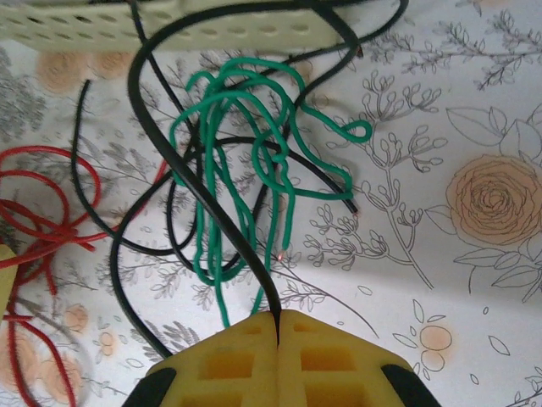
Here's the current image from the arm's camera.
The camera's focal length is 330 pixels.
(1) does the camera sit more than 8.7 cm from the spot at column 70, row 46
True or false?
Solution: True.
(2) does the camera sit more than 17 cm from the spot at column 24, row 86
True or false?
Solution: True.
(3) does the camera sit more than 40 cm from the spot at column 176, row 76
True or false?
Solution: False.
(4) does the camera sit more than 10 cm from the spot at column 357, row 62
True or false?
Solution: True.
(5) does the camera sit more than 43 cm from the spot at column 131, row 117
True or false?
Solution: False.
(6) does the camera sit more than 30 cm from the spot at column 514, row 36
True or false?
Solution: False.
